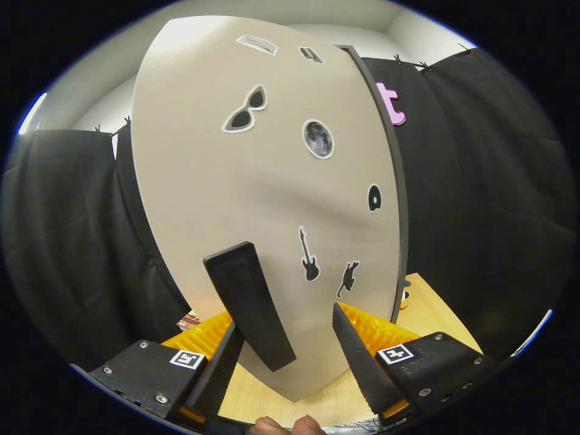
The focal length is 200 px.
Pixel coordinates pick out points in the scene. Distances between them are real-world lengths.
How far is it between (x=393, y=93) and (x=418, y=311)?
0.975m

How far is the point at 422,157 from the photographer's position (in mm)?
658

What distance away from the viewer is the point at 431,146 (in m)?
0.634

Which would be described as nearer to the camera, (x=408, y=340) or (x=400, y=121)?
(x=408, y=340)

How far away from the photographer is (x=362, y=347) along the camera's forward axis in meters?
0.080

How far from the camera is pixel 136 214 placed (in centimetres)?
78.2

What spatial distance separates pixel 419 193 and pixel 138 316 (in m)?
1.478

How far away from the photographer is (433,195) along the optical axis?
0.681 meters

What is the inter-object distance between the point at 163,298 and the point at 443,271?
140.3 centimetres

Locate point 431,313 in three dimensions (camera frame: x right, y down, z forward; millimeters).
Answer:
(460, 350, 449)

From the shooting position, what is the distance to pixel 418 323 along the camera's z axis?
434 millimetres

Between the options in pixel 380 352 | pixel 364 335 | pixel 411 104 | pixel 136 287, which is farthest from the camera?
pixel 136 287

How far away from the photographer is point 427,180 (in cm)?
67.4

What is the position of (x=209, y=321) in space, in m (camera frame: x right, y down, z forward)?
(-0.054, 0.079, 0.109)

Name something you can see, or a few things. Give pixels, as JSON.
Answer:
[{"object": "cat", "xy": [347, 276]}, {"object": "shoe cabinet door", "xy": [258, 198]}, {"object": "guitar", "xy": [307, 260]}, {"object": "moon", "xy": [318, 138]}]

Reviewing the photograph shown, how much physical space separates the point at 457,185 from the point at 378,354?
92.8cm

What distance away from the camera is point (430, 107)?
1.910 feet

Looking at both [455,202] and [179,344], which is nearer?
[179,344]
